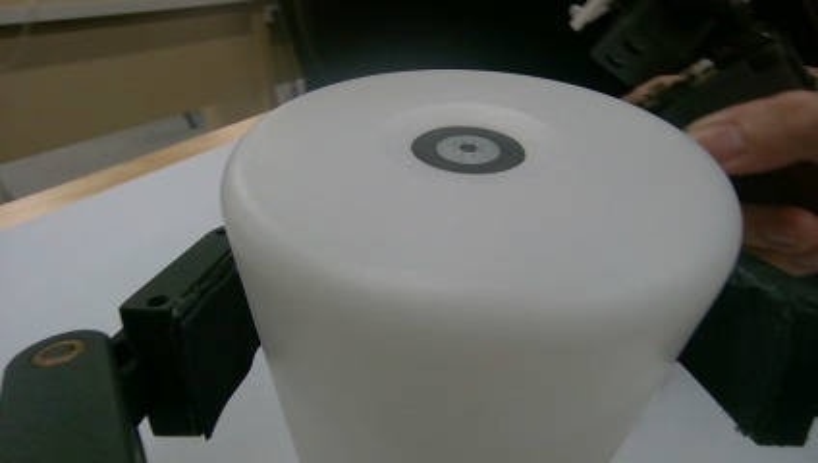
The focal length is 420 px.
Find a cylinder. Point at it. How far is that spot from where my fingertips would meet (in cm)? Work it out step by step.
Where the fingertips would meet: at (446, 239), depth ≈ 11.2 cm
Cylinder: at (463, 290), depth ≈ 4.9 cm
Ahead = object depth − fingertip depth = 4.9 − 11.2 = -6.3 cm
Right of the fingertips ≈ -0.3 cm
Down from the fingertips ≈ 0.5 cm
Total distance = √(ahead² + right² + down²) = √((-6.3)² + (-0.3)² + 0.5²) = 6.3 cm
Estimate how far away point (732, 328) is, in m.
0.07
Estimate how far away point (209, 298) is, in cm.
7.3
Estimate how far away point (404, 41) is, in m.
1.11
